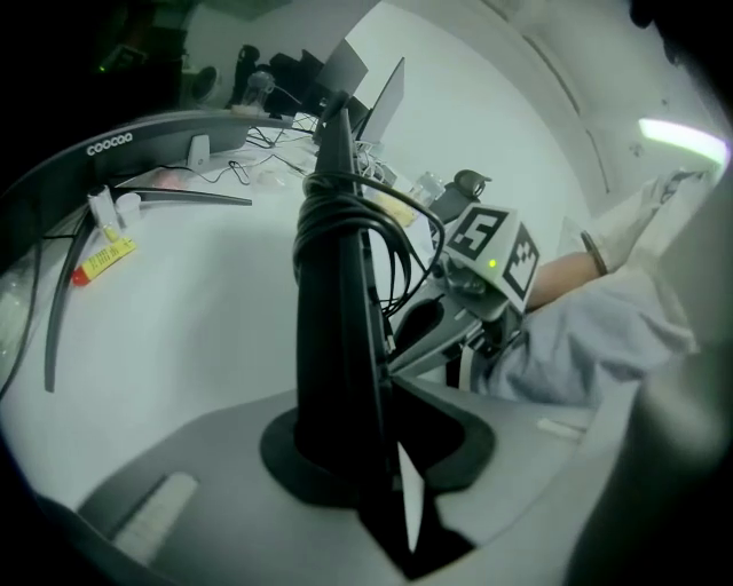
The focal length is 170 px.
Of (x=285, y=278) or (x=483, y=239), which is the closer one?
(x=483, y=239)

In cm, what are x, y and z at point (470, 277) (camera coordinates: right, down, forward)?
(8.9, -1.3, 14.1)

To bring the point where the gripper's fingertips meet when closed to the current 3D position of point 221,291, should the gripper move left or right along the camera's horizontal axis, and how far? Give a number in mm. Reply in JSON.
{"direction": "left", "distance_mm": 160}

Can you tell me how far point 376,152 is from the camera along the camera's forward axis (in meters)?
1.03

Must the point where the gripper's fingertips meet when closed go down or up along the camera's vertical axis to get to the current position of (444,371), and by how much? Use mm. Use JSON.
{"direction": "down", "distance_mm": 84}

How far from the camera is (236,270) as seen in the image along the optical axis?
0.541 ft

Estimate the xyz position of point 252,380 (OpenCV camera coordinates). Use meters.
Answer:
(-0.102, 0.077, 0.124)

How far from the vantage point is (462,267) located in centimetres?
14.9

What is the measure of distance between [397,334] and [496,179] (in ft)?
6.69

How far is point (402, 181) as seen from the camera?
1113 millimetres

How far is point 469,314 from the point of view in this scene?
5.40 inches

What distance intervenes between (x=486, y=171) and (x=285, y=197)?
76.26 inches

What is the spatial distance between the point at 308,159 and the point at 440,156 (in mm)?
1607

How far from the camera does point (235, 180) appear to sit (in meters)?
0.23

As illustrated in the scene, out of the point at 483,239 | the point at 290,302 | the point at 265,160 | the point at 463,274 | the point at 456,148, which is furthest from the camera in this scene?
the point at 456,148

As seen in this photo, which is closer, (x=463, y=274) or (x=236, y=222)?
(x=463, y=274)

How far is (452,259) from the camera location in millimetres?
154

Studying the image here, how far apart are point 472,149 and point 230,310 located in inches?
81.78

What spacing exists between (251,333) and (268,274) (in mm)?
76

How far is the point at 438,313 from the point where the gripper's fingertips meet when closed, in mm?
85

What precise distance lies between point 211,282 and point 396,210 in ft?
1.41

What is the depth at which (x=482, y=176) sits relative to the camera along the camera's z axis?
805mm

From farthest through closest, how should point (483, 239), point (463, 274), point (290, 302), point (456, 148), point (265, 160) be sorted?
point (456, 148) > point (265, 160) > point (290, 302) > point (463, 274) > point (483, 239)

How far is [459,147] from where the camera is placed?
1.25 meters

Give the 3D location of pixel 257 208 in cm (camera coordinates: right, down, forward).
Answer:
(-17.8, -13.2, 22.7)

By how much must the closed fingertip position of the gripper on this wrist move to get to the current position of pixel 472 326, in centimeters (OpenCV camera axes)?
(7.7, -2.5, 2.0)

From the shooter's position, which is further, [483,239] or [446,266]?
[446,266]
